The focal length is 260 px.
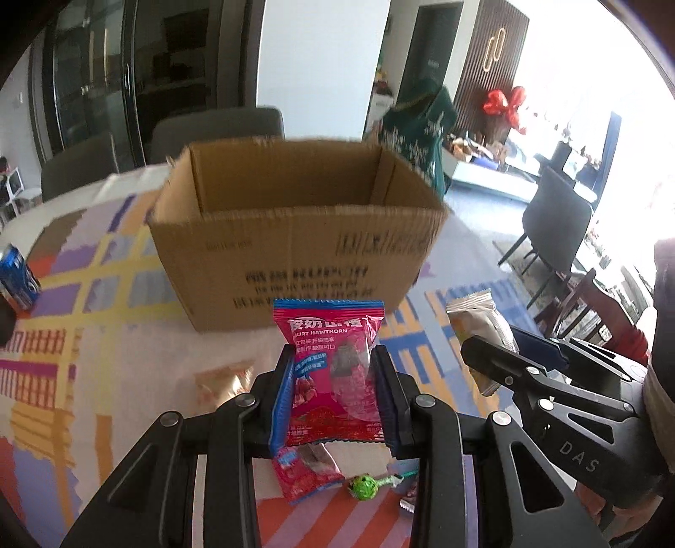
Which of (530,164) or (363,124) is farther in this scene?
(530,164)

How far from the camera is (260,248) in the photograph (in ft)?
0.571

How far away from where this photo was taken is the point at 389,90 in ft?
8.897

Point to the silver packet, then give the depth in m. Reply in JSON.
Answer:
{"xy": [481, 329], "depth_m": 0.134}

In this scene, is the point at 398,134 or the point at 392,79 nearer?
the point at 398,134

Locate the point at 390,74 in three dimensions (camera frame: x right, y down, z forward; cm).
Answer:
(76.7, -290.9, 260.6)

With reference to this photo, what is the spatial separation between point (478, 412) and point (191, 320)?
31.5cm

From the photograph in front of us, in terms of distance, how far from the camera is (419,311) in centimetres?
30.9

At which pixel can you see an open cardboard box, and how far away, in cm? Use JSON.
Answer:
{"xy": [295, 235], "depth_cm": 17.1}

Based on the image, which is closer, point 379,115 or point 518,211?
point 518,211

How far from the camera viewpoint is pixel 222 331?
251 mm

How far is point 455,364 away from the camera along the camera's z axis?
0.266m

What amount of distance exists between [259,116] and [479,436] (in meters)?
0.722

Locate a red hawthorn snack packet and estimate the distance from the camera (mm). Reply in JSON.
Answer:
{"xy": [333, 367], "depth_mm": 101}

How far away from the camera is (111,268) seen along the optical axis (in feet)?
0.913

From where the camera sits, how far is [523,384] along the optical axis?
93 millimetres

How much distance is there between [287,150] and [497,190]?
2.723 meters

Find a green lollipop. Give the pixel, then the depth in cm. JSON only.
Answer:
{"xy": [364, 488], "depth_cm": 15.8}

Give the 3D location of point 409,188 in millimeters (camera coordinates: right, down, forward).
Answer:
(76, -100, 243)

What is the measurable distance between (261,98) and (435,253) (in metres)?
1.178

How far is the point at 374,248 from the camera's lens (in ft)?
0.650
